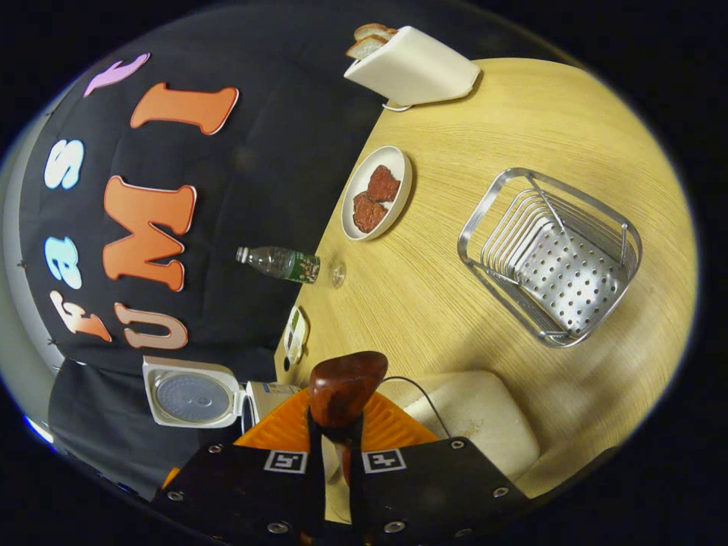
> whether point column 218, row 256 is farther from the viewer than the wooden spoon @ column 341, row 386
yes
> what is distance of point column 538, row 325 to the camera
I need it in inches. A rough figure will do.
7
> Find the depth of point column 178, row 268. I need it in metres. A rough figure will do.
0.54
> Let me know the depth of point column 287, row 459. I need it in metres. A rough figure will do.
0.06
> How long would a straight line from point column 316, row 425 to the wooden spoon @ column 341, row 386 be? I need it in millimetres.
32
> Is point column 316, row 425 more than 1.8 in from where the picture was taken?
yes
